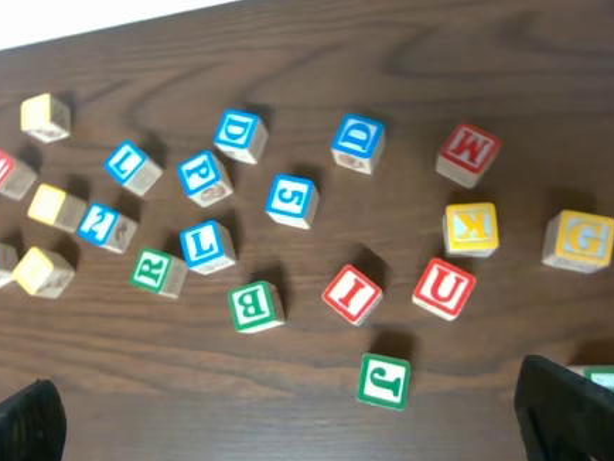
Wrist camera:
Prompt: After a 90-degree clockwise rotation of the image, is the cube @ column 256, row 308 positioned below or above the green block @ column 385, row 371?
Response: above

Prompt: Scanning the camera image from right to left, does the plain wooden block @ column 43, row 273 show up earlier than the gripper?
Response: no

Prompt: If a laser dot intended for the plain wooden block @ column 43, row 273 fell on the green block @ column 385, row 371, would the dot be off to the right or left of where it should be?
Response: right

